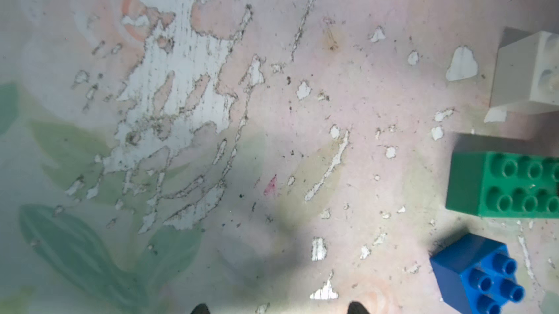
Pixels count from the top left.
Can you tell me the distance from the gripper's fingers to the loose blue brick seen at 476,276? 0.103 m
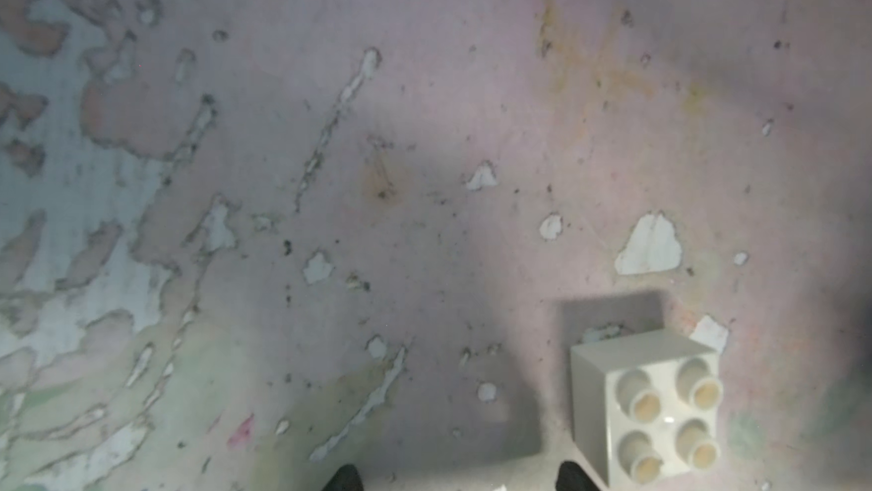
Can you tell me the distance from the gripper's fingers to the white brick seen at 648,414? 0.052 m
